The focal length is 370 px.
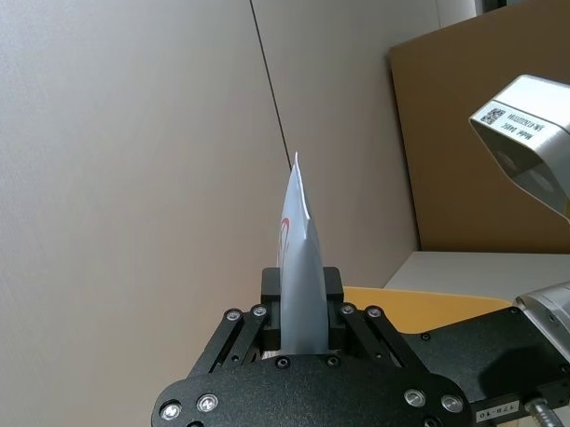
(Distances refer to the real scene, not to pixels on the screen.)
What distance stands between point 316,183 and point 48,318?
434 millimetres

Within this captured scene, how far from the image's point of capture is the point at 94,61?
1.141 ft

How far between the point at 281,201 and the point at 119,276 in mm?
264

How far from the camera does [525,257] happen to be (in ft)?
2.60

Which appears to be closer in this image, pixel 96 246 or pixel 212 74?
pixel 96 246

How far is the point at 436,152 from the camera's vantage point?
860mm

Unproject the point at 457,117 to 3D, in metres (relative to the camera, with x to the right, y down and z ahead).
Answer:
(0.383, -0.212, 0.804)

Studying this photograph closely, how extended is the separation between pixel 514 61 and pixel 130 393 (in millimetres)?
841

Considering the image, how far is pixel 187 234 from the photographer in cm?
42.6

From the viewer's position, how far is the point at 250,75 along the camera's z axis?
51.1 cm

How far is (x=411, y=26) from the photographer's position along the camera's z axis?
1.00 m

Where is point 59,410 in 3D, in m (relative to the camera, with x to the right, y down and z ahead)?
(-0.195, 0.171, 0.317)

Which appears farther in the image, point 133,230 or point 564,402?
point 133,230

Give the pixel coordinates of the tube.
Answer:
(298, 240)

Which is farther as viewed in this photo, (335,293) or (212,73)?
(212,73)

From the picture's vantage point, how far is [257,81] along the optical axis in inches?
20.53

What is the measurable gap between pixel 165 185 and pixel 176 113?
0.280 ft

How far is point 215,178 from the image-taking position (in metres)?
0.46
